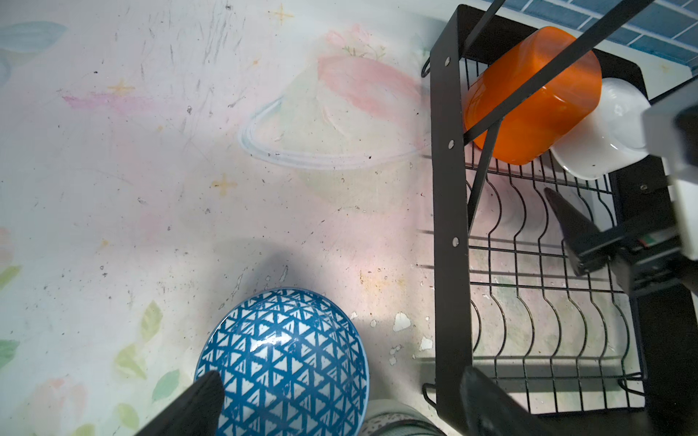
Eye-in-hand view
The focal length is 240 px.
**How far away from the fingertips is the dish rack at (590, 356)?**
0.377 m

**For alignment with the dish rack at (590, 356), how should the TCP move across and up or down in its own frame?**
right by 0.305 m / down by 0.171 m

